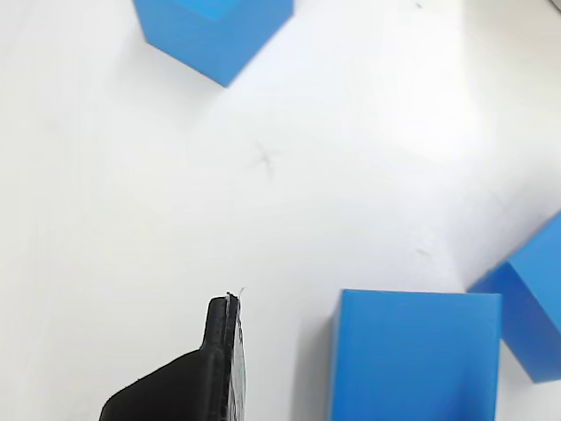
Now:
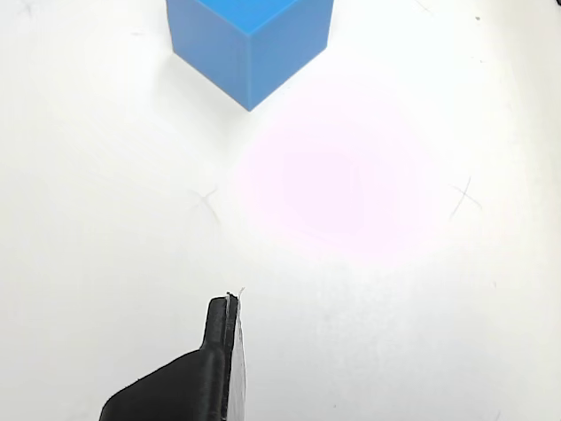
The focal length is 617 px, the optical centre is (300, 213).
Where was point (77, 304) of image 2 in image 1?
out of view
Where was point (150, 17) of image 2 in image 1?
[449, 234]
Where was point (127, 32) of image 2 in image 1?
[421, 253]
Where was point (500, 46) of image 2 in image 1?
out of view
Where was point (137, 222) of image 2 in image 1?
out of view
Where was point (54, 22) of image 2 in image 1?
[316, 206]
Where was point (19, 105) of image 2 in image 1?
[274, 336]
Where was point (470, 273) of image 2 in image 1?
out of view
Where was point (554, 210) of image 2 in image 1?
out of view
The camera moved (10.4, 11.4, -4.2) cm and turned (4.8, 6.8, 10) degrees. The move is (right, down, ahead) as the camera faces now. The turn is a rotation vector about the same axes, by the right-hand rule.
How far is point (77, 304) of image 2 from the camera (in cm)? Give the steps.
Same point in image 1: out of view, so can't triangulate
Depth by eye ≈ 21.5 cm
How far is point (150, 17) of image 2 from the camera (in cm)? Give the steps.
Same point in image 1: (449, 234)
Lens distortion: too large to triangulate
Depth by eye ≈ 27.2 cm
